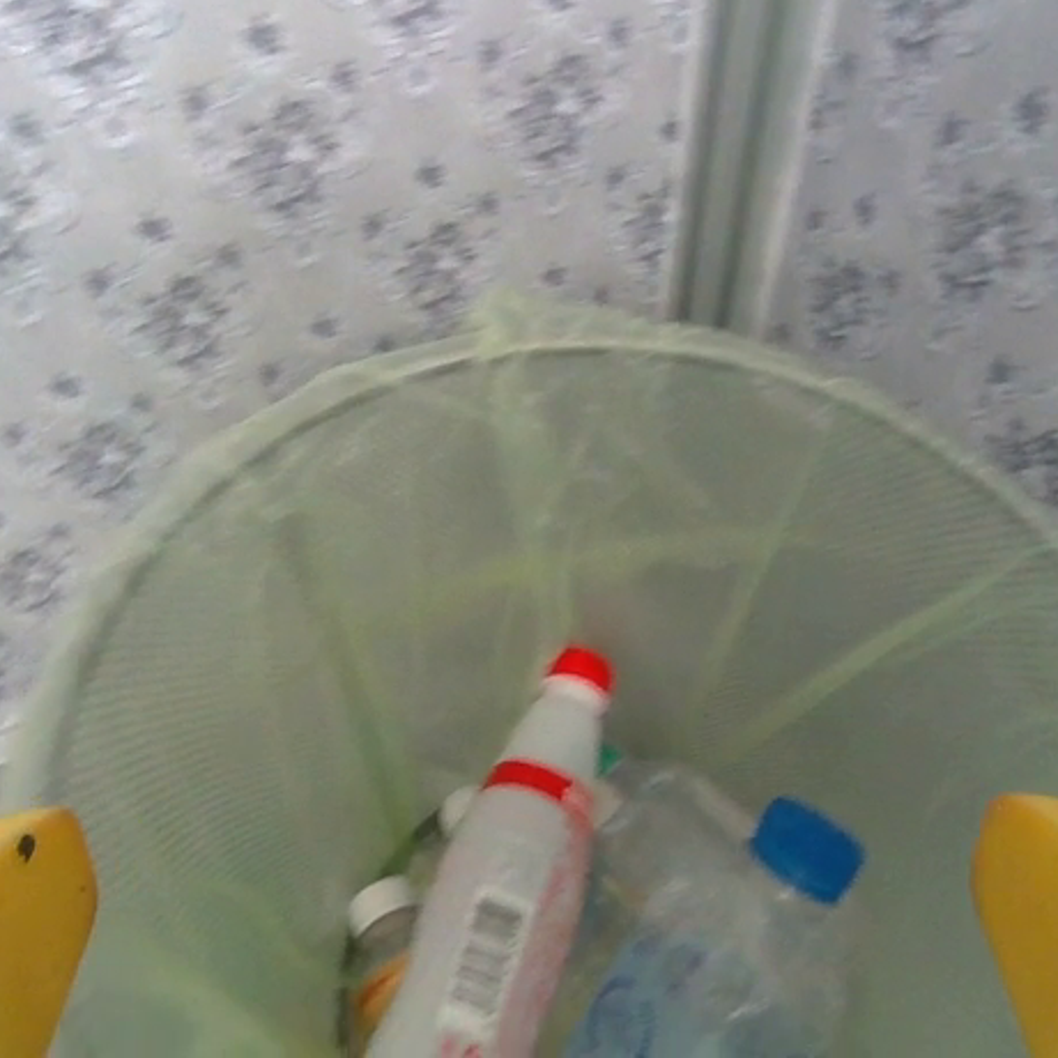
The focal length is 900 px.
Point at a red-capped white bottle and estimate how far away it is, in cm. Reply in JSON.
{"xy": [497, 925], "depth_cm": 30.2}
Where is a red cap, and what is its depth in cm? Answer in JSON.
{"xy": [583, 665], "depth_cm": 38.2}
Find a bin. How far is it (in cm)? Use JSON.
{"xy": [838, 619], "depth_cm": 31.2}
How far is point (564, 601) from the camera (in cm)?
36.1
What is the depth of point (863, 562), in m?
0.292
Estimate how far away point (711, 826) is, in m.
0.361
